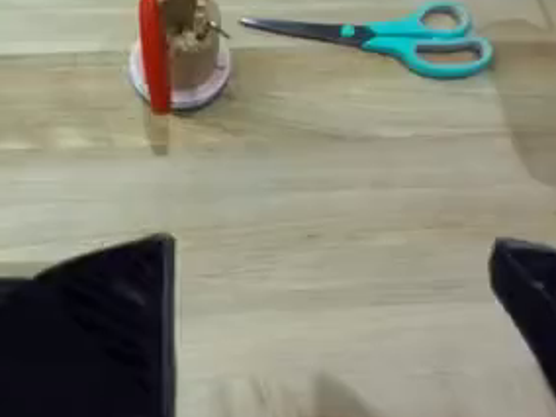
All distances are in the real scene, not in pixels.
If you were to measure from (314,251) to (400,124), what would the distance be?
5.30 inches

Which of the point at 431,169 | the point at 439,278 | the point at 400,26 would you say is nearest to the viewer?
the point at 439,278

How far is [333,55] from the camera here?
0.605m

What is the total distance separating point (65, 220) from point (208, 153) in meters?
0.121

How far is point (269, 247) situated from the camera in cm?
52.3

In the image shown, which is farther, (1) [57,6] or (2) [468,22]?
(2) [468,22]

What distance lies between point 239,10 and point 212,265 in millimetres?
234

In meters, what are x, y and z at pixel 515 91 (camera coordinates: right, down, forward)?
(0.193, -0.097, 0.619)

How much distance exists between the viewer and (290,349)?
494 mm

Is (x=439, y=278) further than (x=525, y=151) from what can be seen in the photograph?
No

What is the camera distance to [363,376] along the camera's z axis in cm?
49.4

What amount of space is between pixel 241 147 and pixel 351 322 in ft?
0.509

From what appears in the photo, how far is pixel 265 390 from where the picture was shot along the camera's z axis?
479mm

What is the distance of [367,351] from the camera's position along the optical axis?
0.502m

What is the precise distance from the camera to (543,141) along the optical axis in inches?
23.63

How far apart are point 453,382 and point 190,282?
18.8 cm

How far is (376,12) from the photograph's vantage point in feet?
2.073

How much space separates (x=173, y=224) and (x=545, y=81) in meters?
0.336

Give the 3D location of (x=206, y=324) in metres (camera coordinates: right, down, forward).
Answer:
(-0.050, 0.080, 0.491)

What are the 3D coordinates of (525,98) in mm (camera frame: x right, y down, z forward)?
(199, -90, 616)

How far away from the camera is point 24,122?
533mm

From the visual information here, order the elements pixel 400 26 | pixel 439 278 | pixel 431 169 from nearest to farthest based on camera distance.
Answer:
1. pixel 439 278
2. pixel 431 169
3. pixel 400 26

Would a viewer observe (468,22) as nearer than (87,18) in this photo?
No
